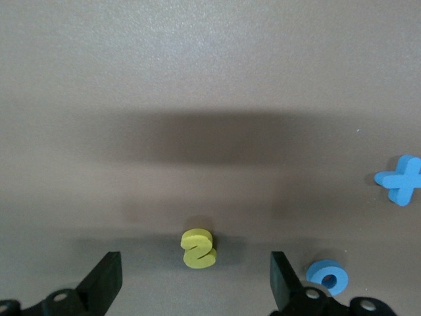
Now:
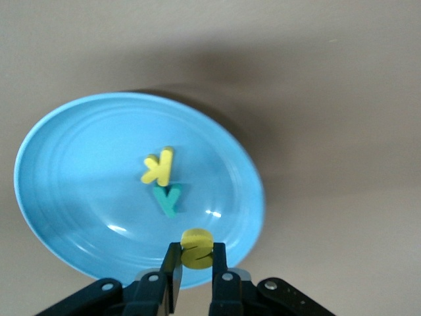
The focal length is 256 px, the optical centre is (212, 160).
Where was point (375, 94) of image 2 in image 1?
out of view
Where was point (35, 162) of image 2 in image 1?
out of view
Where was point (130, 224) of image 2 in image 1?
out of view
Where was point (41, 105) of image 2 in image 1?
out of view
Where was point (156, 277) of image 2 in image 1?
on the gripper
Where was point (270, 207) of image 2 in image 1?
out of view
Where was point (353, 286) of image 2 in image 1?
out of view
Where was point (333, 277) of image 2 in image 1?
out of view
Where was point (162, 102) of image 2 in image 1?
out of view
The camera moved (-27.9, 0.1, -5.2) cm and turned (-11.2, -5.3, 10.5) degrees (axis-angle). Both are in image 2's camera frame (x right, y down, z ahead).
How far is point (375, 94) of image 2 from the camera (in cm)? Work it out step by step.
In image 1: out of view, so can't triangulate
Estimated depth ≈ 18.6 cm
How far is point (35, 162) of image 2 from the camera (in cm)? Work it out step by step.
In image 1: out of view, so can't triangulate
Estimated depth ≈ 19.4 cm
